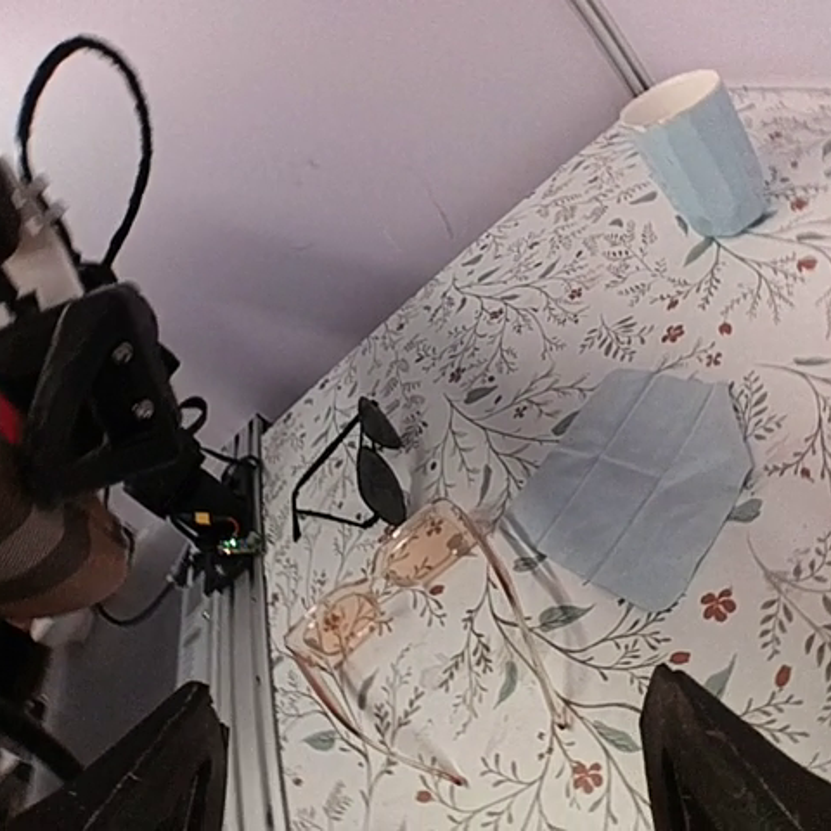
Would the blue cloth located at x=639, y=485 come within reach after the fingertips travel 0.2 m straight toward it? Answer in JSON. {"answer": false}
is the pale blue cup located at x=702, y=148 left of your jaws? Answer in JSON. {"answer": false}
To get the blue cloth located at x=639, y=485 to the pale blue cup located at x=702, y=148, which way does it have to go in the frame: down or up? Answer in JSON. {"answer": "up"}
